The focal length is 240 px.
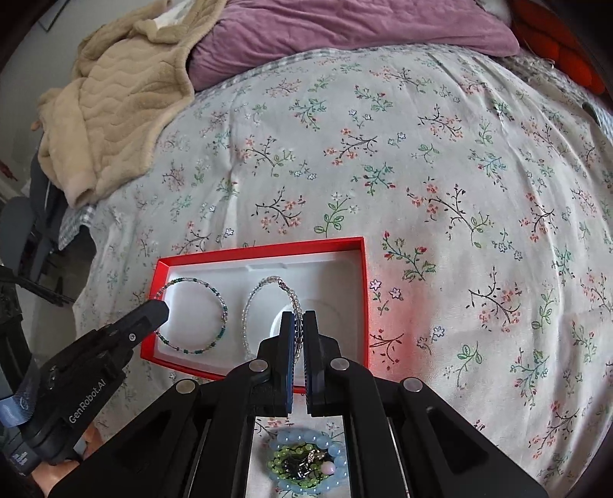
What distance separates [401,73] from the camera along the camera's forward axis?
22.1 centimetres

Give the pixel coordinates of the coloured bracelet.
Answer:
(224, 310)

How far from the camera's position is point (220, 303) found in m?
0.18

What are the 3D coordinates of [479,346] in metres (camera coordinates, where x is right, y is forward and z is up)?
(0.132, 0.127, -0.064)

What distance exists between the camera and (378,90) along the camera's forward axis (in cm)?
22.5

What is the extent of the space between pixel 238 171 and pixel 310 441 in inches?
11.56

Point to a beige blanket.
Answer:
(114, 95)

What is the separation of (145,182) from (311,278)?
1.228 feet

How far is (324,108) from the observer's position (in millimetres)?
243

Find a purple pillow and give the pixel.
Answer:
[345, 30]

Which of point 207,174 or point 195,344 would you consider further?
point 207,174

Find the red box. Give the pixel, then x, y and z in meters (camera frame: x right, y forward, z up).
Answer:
(268,250), at (-0.022, 0.164, 0.006)

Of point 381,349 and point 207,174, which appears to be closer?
point 381,349

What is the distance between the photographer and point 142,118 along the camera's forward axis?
407 mm

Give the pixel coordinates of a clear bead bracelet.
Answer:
(249, 302)

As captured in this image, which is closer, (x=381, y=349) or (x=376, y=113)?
(x=381, y=349)

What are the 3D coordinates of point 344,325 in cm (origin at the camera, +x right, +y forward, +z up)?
(2.8, 14.0, -4.1)

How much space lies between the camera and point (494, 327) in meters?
0.13

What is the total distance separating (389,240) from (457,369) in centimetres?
12.0

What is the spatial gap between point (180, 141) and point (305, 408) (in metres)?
0.41

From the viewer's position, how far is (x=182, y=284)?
195 millimetres

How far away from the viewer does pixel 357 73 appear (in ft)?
0.79
